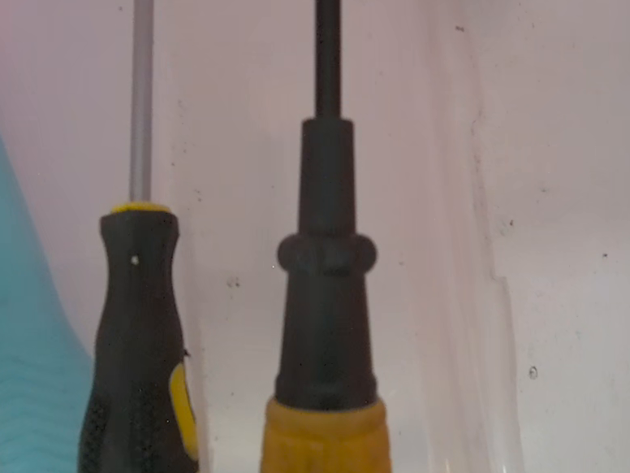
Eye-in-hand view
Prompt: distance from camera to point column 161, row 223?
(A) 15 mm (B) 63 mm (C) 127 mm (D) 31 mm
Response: C

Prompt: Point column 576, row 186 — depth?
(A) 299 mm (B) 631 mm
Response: A

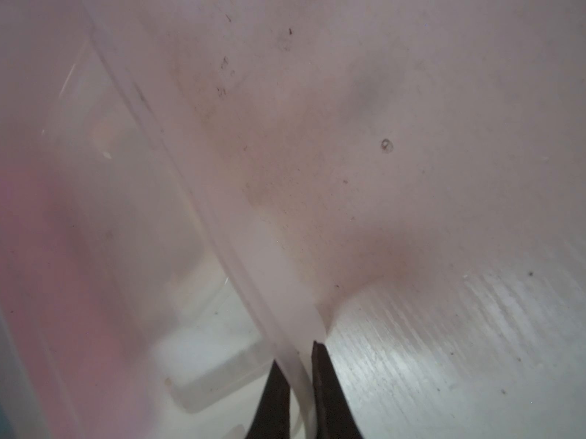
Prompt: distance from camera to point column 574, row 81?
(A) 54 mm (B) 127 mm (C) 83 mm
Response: C

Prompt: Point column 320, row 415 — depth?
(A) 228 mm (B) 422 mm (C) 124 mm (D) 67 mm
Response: D

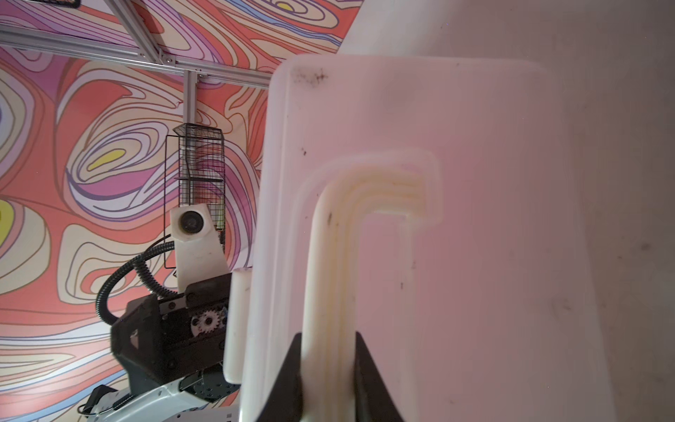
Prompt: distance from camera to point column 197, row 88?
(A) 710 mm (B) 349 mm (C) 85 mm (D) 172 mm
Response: A

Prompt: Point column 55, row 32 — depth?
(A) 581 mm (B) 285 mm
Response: A

